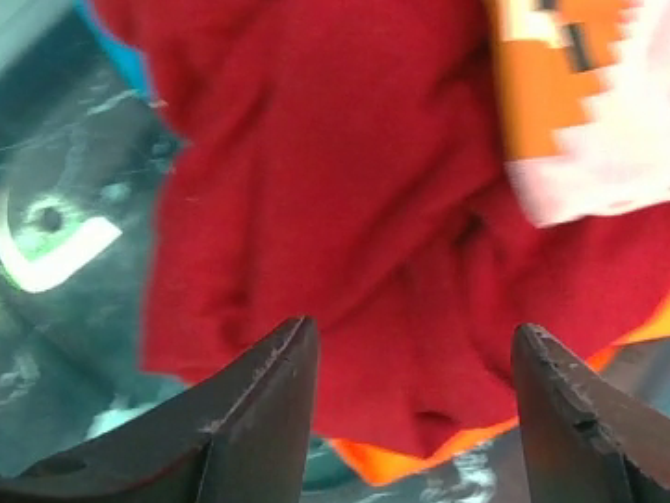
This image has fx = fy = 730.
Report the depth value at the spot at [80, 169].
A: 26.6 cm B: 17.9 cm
A
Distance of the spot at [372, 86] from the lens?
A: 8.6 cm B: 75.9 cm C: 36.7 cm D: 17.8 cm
D
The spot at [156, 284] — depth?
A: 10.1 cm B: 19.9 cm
B
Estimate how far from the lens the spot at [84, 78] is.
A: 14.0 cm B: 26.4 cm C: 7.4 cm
B
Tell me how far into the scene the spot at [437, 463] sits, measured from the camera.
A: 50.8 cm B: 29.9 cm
B
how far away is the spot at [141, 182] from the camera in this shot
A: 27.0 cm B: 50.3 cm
A
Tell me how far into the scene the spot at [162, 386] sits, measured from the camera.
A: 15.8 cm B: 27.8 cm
B
